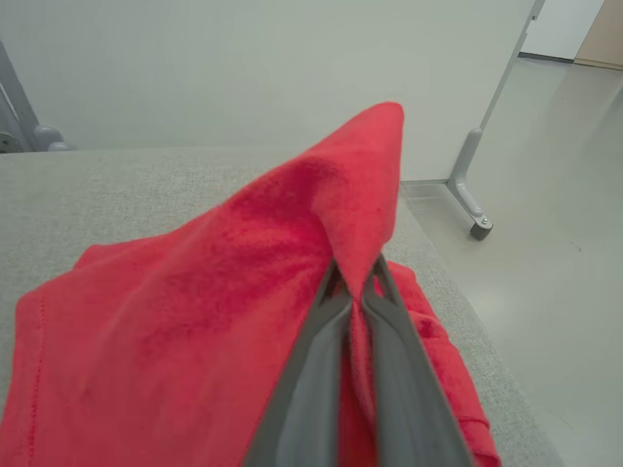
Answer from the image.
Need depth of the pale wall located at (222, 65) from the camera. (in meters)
It's about 0.604 meters away.
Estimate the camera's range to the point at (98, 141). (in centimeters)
Estimated at 65.0 centimeters.
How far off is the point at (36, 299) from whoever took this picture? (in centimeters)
20.2 centimeters, roughly.
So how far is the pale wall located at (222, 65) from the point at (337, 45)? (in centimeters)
approx 22.1 centimeters
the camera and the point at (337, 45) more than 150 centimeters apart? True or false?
False
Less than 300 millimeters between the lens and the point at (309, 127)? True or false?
False
